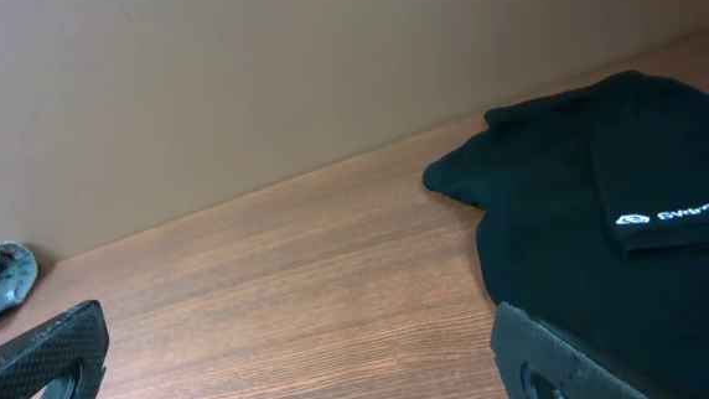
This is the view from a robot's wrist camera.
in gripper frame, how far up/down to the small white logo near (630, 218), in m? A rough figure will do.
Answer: It's 0.09m down in the gripper's frame.
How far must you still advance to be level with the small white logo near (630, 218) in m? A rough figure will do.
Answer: Looks like 0.19m.
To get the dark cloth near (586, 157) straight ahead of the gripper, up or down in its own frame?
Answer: The gripper should go down.
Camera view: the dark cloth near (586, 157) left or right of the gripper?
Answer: The answer is right.
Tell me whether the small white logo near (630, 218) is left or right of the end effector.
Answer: right
